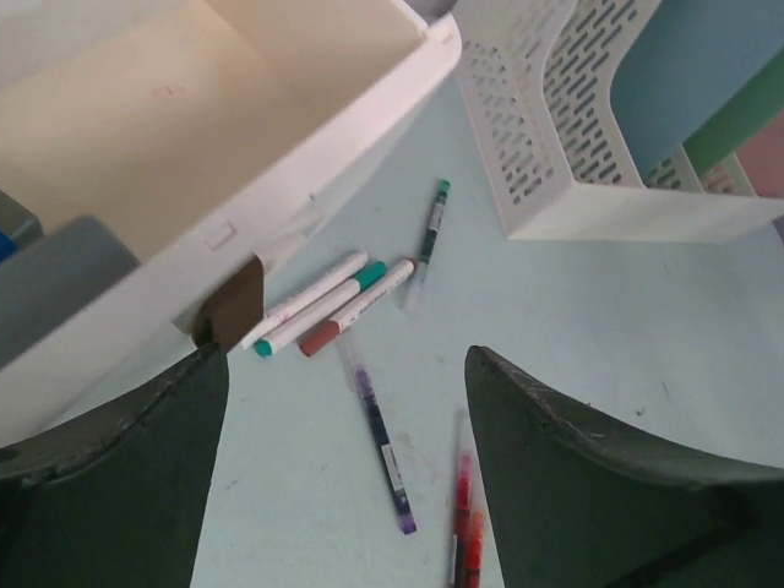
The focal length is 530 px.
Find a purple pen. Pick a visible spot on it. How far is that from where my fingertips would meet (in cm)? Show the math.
Where the fingertips would meet: at (342, 358), depth ≈ 14.9 cm
Purple pen: at (347, 346), depth ≈ 38.4 cm
Ahead = object depth − fingertip depth = 38.4 − 14.9 = 23.5 cm
Right of the fingertips ≈ 0.1 cm
Down from the fingertips ≈ 1.9 cm
Straight-line distance = √(ahead² + right² + down²) = √(23.5² + 0.1² + 1.9²) = 23.6 cm
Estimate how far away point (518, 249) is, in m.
0.486
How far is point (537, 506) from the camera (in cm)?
9.3
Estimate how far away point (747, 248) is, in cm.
63.0
